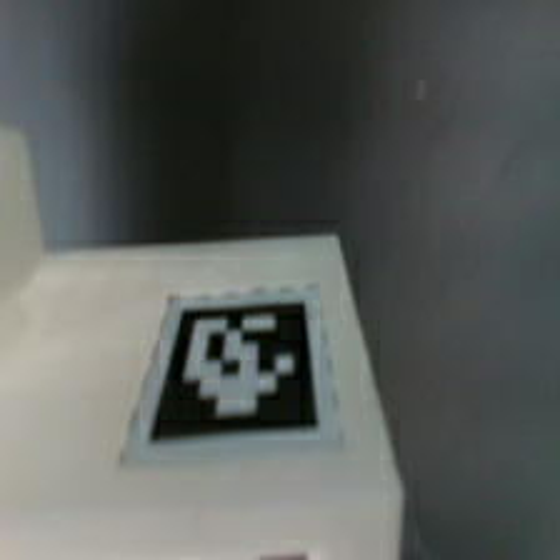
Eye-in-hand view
The depth of the spot at (498, 413) is one hundred fifty-six millimetres.
The spot at (518, 301) lies at a distance from the spot at (188, 161) of about one hundred twenty millimetres.
The depth at the spot at (286, 176) is one hundred twenty-nine millimetres.
